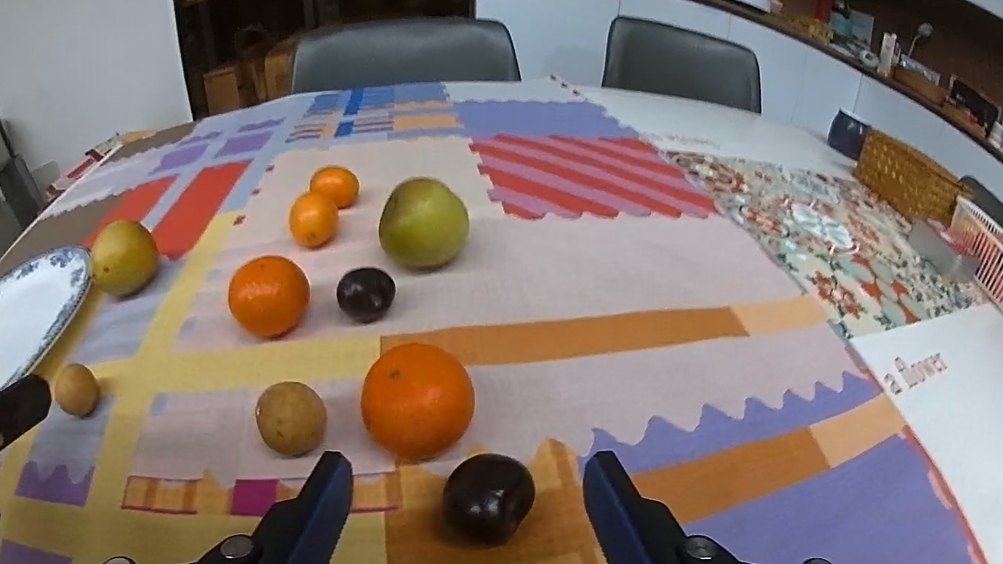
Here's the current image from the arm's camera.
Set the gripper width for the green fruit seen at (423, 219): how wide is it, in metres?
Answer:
about 0.045 metres
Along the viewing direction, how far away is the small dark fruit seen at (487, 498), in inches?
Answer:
about 5.0 inches
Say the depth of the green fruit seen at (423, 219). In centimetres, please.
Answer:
about 21.4 centimetres
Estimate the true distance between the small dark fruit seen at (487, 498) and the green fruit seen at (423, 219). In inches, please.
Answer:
about 5.5 inches
